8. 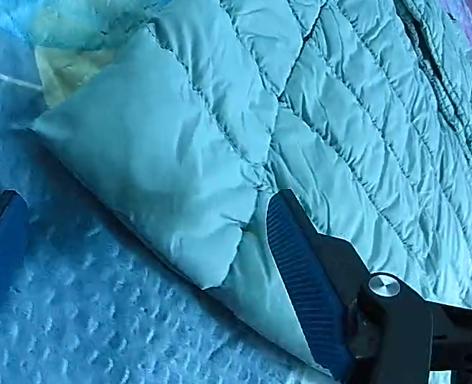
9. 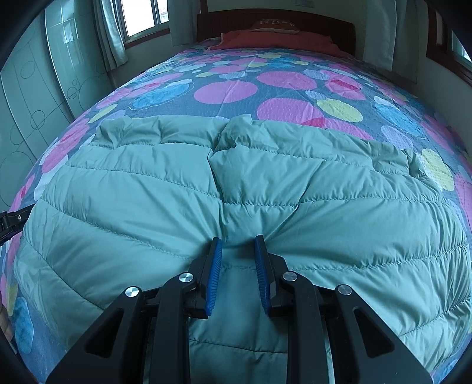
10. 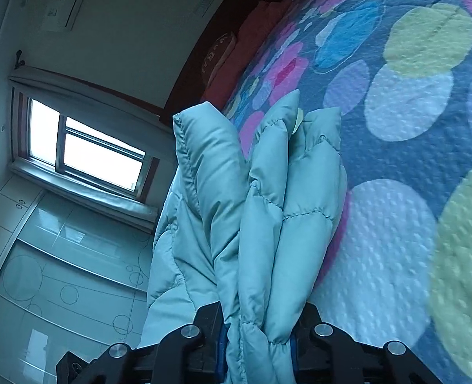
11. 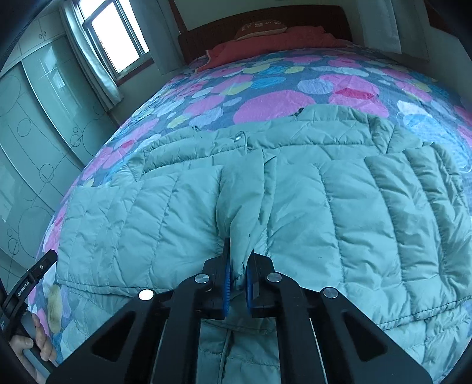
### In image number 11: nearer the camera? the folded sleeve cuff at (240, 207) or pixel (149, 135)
folded sleeve cuff at (240, 207)

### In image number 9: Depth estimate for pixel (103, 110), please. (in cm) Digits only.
37.0

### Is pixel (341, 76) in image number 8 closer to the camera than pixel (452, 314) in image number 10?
no

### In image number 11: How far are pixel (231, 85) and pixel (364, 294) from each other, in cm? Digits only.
56.7

